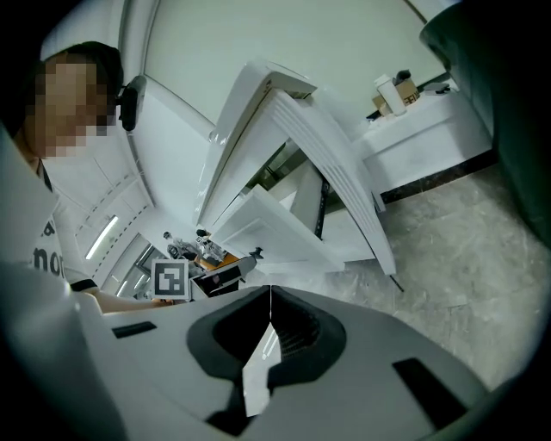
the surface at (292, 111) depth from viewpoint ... 8.0 in
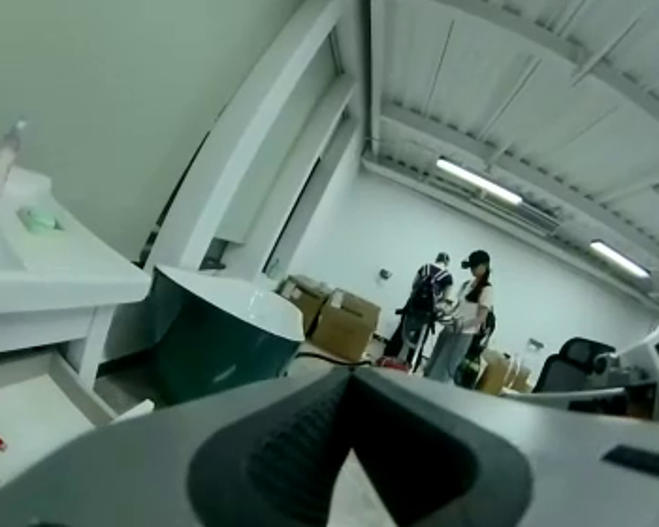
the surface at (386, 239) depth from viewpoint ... 153.0 in
